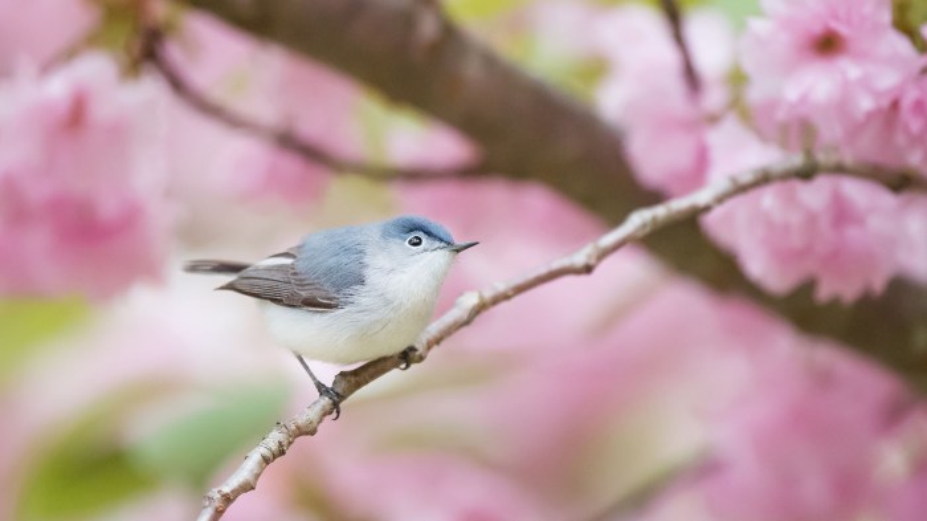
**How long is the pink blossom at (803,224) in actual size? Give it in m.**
It's about 0.068 m long.

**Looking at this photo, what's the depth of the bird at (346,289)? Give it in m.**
Roughly 0.565 m.

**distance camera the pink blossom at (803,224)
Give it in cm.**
Its depth is about 54.7 cm.

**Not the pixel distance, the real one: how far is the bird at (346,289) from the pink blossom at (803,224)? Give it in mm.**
Just about 151 mm.

